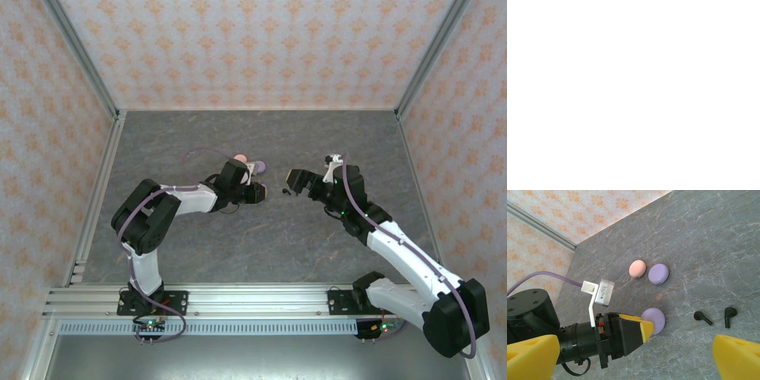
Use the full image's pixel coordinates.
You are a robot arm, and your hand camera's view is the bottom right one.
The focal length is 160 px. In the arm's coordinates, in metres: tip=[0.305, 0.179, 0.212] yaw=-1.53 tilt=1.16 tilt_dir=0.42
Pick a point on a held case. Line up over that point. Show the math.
Held case: at (654, 319)
Spot straight below the gripper: (723, 363)
Gap right in the picture: about -0.091 m
Gap up in the picture: about 0.078 m
Picture right, in the arm's axes = (cos(yaw), sin(yaw)) = (cos(-1.53), sin(-1.53)) = (0.041, -0.999)
Picture up, in the arm's axes = (-sin(yaw), cos(yaw)) = (0.999, 0.041)
Move = gap right * picture right + gap up * picture up = -0.091 * (0.041, -0.999) + 0.078 * (0.999, 0.041) = (0.074, 0.094) m
New position = tip + move = (0.305, 0.179) + (0.074, 0.094) = (0.379, 0.273) m
Distance to move = sqrt(0.074^2 + 0.094^2) = 0.120 m
Lined up before moving (within 0.02 m)? 0.120 >= 0.02, so no
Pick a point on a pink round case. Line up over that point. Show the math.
Pink round case: at (637, 268)
Spot straight below the gripper: (723, 363)
Gap right in the picture: about -0.137 m
Gap up in the picture: about 0.226 m
Picture right, in the arm's axes = (cos(yaw), sin(yaw)) = (cos(-1.53), sin(-1.53)) = (0.041, -0.999)
Picture up, in the arm's axes = (-sin(yaw), cos(yaw)) = (0.999, 0.041)
Move = gap right * picture right + gap up * picture up = -0.137 * (0.041, -0.999) + 0.226 * (0.999, 0.041) = (0.220, 0.146) m
New position = tip + move = (0.305, 0.179) + (0.220, 0.146) = (0.525, 0.325) m
Distance to move = sqrt(0.220^2 + 0.146^2) = 0.264 m
Lined up before moving (within 0.02 m)? 0.264 >= 0.02, so no
